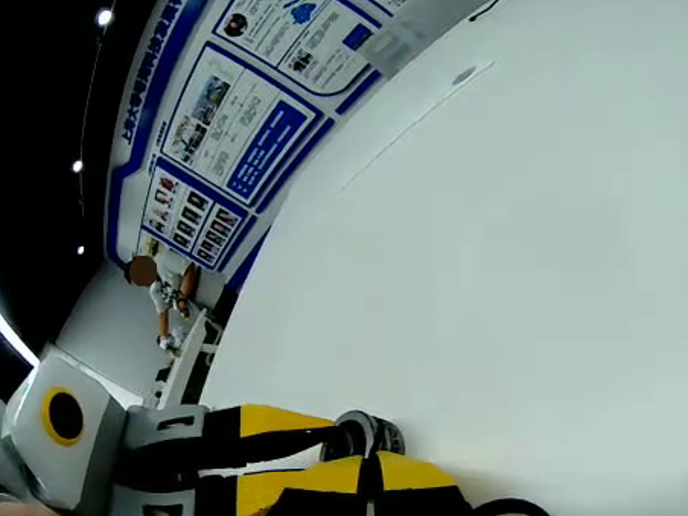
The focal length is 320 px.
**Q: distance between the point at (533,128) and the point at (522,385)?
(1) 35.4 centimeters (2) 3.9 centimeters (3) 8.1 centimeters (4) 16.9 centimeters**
4

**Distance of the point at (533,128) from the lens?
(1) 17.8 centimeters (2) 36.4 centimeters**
1

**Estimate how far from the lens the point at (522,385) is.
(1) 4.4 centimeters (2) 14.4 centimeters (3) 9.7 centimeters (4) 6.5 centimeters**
3

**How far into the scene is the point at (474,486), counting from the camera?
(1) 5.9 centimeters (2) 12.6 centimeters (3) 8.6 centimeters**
3

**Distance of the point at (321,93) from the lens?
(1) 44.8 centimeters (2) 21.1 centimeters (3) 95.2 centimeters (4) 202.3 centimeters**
4

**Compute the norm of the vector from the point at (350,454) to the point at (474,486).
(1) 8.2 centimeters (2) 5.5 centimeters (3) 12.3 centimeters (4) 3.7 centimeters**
2

